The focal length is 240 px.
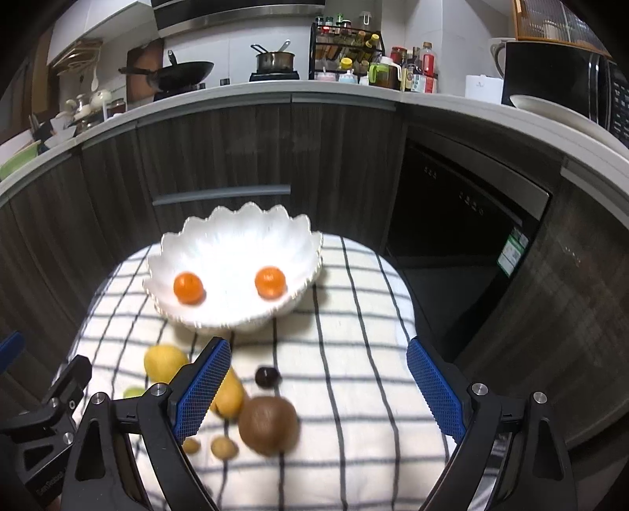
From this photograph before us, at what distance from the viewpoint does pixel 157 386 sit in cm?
6.6

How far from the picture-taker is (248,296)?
354mm

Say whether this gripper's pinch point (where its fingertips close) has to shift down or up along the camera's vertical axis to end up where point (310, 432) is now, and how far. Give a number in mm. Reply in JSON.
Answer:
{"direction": "down", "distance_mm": 135}

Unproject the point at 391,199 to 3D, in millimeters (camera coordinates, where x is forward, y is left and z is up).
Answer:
(905, -292, 284)

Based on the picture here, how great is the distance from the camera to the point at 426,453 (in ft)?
0.62

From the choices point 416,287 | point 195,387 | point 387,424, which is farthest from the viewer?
point 416,287

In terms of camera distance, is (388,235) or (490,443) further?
(388,235)

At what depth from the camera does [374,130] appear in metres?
0.73

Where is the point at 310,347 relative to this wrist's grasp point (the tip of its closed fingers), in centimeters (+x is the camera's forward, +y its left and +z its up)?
(17.2, 1.1, -6.2)

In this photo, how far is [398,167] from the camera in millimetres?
805

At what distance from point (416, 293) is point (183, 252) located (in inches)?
27.40

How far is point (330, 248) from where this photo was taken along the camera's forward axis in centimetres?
46.6

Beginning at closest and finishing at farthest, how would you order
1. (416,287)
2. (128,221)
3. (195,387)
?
1. (195,387)
2. (416,287)
3. (128,221)

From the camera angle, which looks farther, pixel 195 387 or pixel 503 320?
pixel 503 320

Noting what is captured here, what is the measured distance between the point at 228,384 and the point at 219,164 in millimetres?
777

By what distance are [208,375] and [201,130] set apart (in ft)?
2.82

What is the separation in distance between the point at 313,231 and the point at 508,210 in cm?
74.8

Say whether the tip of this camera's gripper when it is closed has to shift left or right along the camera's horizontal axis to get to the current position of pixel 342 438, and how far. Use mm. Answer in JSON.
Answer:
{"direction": "right", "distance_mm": 25}

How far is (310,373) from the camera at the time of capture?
0.895ft

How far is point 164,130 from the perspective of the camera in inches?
24.73

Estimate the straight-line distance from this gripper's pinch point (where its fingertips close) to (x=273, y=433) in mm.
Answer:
128

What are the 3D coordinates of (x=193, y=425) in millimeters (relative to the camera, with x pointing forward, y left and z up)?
(65, 44, -55)

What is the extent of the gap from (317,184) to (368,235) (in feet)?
1.05

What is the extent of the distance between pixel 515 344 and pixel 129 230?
1.38 m

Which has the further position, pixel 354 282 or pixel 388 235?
pixel 388 235

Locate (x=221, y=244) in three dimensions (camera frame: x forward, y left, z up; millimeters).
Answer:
(435, 184, 50)

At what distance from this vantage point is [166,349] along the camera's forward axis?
22.9 cm
